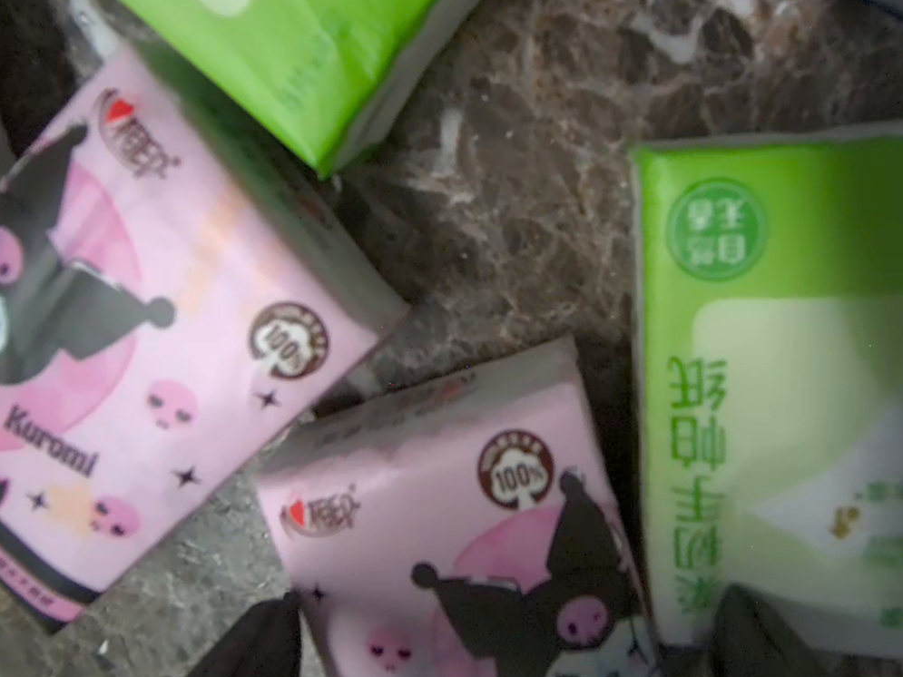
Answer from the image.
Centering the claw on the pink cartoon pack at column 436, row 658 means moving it 1 centimeter left and 0 centimeters down.
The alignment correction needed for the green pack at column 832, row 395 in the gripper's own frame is 4 centimeters right and 4 centimeters up.
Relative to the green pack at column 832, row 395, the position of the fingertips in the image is lower.
